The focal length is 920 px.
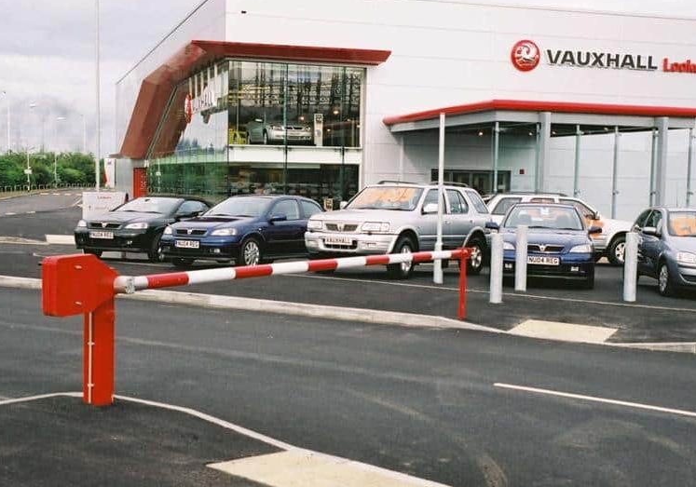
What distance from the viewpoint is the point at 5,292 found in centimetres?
1445

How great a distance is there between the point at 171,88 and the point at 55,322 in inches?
1575

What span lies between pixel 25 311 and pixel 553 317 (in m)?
7.07

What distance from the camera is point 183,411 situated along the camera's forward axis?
666cm

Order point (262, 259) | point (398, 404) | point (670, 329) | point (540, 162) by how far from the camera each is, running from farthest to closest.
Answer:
1. point (540, 162)
2. point (262, 259)
3. point (670, 329)
4. point (398, 404)

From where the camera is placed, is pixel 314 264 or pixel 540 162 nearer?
pixel 314 264

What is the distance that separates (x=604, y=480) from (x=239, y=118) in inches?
1237

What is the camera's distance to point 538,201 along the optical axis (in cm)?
2006

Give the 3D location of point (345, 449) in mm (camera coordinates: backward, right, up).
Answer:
(-5889, -18, -1320)

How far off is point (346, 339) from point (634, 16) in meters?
34.0

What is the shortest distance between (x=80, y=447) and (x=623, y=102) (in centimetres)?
3767

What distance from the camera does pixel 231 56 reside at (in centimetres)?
3561

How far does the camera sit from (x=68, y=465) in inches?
207

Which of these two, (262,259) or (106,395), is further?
(262,259)

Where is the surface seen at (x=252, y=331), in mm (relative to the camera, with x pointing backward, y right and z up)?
(-10765, -1125, -1037)

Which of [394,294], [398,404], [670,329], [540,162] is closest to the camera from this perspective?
[398,404]

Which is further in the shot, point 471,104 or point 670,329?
point 471,104

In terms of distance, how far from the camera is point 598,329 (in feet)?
38.4

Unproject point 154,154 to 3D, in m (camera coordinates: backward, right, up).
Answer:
(-56.08, -11.83, 5.46)

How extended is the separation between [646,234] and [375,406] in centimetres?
1082

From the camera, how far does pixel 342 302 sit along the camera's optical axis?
13.3 meters

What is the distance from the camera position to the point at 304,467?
5.37 metres

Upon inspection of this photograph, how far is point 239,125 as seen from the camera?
35.6 meters
